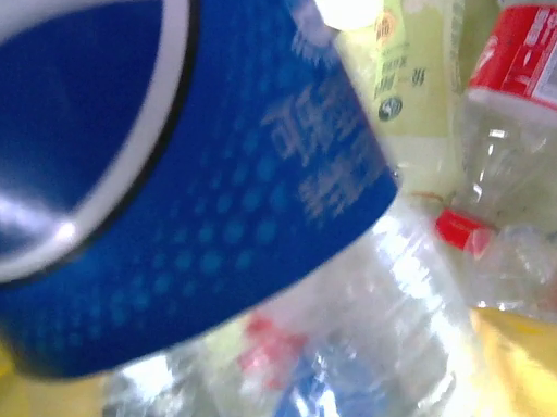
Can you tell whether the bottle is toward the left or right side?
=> Right
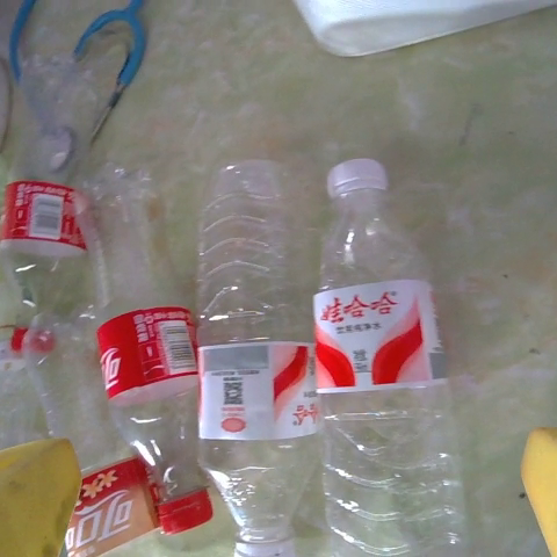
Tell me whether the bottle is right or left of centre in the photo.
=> Right
